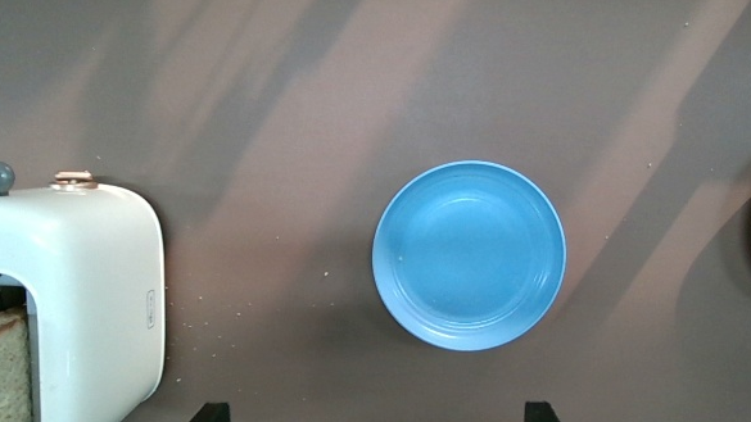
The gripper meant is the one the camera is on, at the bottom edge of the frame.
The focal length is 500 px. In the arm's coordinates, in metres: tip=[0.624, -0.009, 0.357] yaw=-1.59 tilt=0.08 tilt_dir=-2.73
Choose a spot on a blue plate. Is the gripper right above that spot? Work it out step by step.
Blue plate: pixel (467, 244)
Spot straight below the gripper: (389, 230)
Error right in the image ≈ 0.081 m
Error up in the image ≈ -0.019 m
Image right, in the arm's axes = (cos(yaw), sin(yaw)) = (cos(-1.59), sin(-1.59)) = (-0.019, -1.000)
Image up, in the arm's axes = (-sin(yaw), cos(yaw)) = (1.000, -0.019)
Move = error right * image right + error up * image up = 0.081 * (-0.019, -1.000) + (-0.019) * (1.000, -0.019) = (-0.021, -0.081) m
New position = tip + move = (0.624, -0.009) + (-0.021, -0.081) = (0.603, -0.090) m
Distance to move = sqrt((-0.021)^2 + (-0.081)^2) = 0.084 m
Lined up (within 0.02 m)? 0.084 >= 0.02, so no
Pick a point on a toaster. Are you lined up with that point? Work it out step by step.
Toaster: pixel (80, 249)
Spot straight below the gripper: (389, 230)
Error right in the image ≈ -0.234 m
Error up in the image ≈ 0.015 m (measured in the arm's xy plane; from this camera angle, the point appears below the landing spot)
Image right, in the arm's axes = (cos(yaw), sin(yaw)) = (cos(-1.59), sin(-1.59)) = (-0.019, -1.000)
Image up, in the arm's axes = (-sin(yaw), cos(yaw)) = (1.000, -0.019)
Move = error right * image right + error up * image up = -0.234 * (-0.019, -1.000) + 0.015 * (1.000, -0.019) = (0.019, 0.234) m
New position = tip + move = (0.624, -0.009) + (0.019, 0.234) = (0.643, 0.225) m
Distance to move = sqrt(0.019^2 + 0.234^2) = 0.235 m
Lined up (within 0.02 m)? 0.235 >= 0.02, so no
